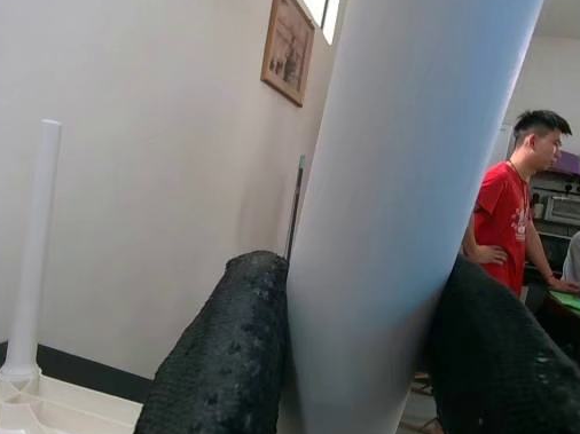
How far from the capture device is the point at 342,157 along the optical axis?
0.075m

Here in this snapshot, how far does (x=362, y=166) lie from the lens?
73 mm

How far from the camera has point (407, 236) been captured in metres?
0.073

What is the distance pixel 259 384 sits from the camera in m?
0.060

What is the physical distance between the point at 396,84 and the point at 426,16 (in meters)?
0.010

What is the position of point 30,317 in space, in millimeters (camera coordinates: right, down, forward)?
(-330, 129, 603)

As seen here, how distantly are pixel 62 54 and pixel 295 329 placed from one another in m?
0.916

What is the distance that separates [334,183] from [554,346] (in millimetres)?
41

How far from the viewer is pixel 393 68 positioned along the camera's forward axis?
0.225 ft

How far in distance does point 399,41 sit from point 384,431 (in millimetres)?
70

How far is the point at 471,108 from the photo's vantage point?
0.070 meters

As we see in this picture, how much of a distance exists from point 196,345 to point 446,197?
44 mm

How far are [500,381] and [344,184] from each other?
0.037 m

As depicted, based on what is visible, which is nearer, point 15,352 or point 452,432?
point 452,432

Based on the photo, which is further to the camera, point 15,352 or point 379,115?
point 15,352

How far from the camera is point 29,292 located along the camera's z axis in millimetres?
602

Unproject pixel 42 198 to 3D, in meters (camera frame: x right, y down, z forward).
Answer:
(-0.310, -0.022, 0.600)

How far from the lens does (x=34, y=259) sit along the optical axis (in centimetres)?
60.3

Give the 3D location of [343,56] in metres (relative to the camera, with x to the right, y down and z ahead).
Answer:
(0.009, -0.026, 0.076)

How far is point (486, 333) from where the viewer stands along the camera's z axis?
66 millimetres
